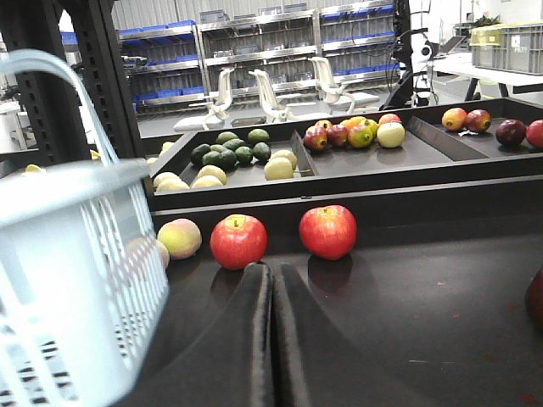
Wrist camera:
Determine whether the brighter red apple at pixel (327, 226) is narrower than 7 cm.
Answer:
No
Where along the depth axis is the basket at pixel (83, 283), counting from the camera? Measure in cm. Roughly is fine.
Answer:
It's about 31 cm away.
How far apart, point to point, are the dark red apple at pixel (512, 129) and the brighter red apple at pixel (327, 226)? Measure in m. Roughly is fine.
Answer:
Looks like 0.76 m.
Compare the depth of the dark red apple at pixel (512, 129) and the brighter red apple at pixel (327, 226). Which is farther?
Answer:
Looks like the dark red apple.
